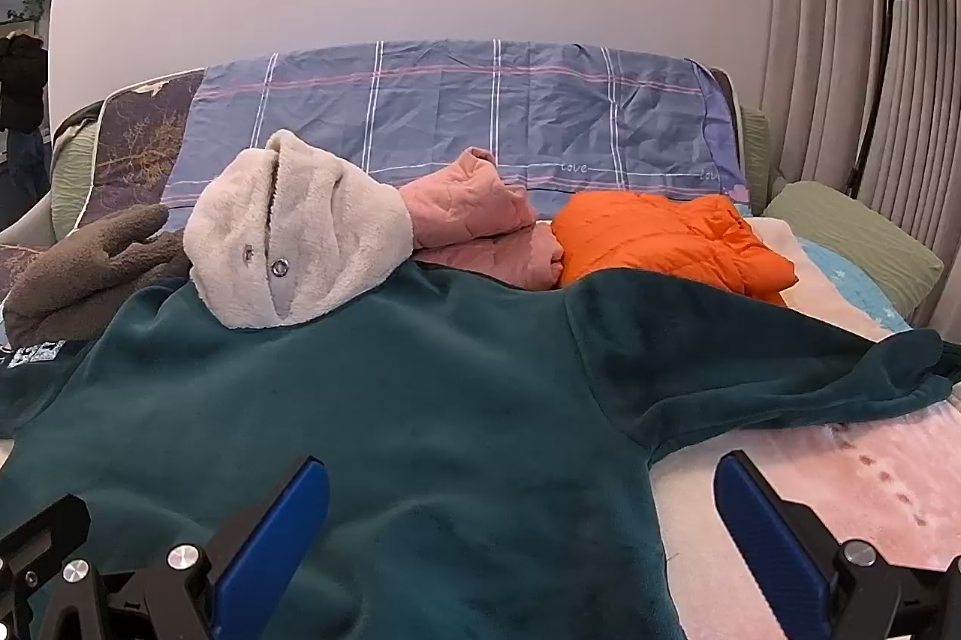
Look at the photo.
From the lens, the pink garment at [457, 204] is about 0.423 m away.
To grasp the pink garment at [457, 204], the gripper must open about 0.097 m.
